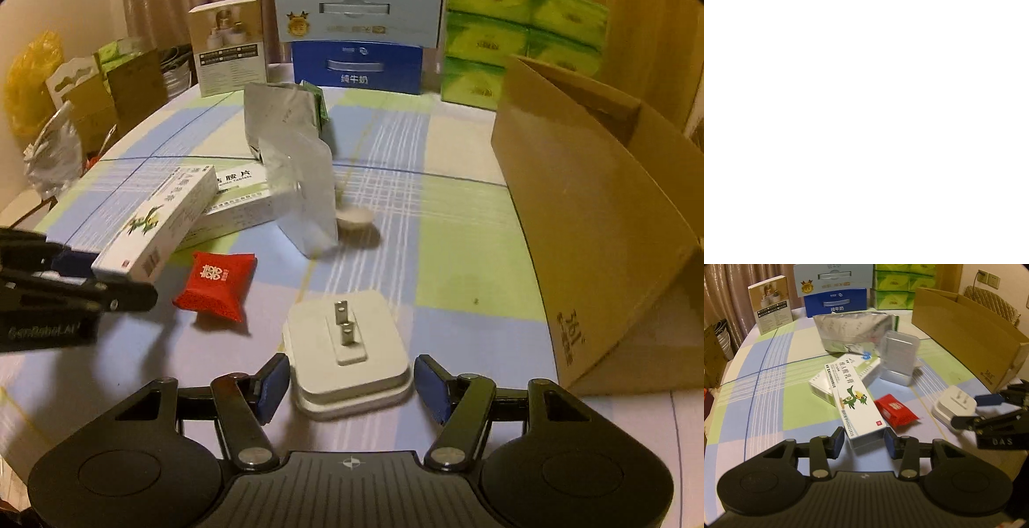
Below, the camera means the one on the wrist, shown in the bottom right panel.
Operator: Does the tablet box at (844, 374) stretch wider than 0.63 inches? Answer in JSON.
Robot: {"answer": true}
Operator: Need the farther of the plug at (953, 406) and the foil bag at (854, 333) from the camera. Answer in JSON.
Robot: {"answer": "foil bag"}
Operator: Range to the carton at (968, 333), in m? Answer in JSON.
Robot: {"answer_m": 0.258}
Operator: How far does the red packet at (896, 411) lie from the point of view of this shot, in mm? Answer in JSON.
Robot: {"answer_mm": 192}
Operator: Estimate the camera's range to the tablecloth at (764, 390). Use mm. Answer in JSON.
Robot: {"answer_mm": 252}
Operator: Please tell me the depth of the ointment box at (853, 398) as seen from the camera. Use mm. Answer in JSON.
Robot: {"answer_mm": 165}
